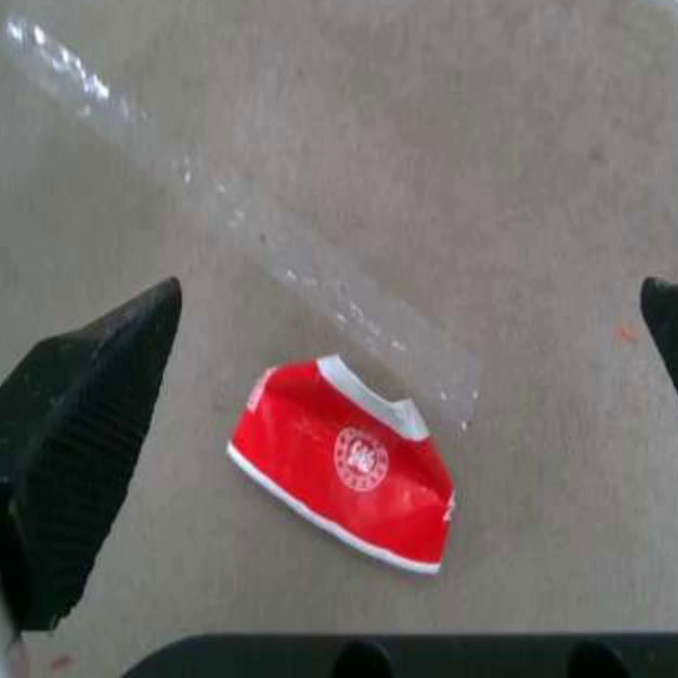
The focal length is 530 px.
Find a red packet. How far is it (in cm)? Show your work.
Location: (347, 455)
Edges: (251, 394), (449, 516)
Size in the image = sqrt((449 - 251)^2 + (516 - 394)^2) = 233 px
Real size ≈ 16.2 cm
Distance from the camera = focal length * real size / size in the image = 530 * 16.2 / 233 = 36.8 cm
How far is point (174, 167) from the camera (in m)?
0.48
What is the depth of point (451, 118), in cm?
53.7
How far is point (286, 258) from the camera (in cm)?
47.1
